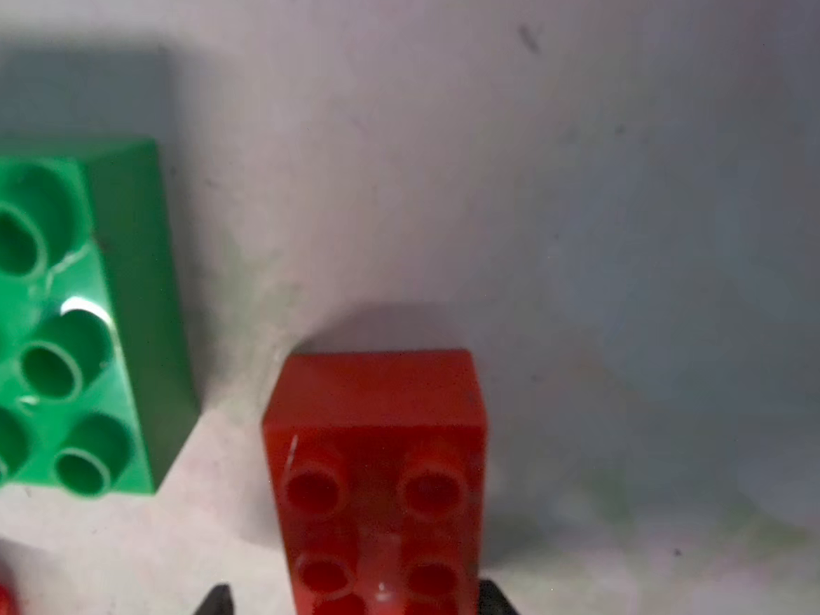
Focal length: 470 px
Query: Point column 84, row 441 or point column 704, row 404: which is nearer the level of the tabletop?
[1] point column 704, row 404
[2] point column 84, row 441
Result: [1] point column 704, row 404
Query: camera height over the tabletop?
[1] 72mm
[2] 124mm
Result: [1] 72mm
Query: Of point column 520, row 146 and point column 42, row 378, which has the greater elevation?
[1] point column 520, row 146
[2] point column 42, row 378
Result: [2] point column 42, row 378
